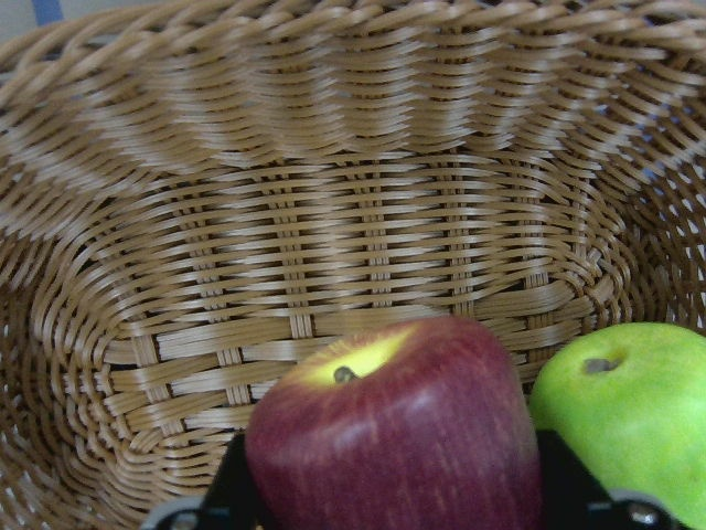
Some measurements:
Question: What is the separation between the fingertips and the red apple at column 387, row 453? A rough figure will do.
Answer: Approx. 5 cm.

Question: How much lateral travel brings the tool tip in line with the yellow-green apple at column 629, row 410? A rough figure will do.
Answer: 8 cm to the right.

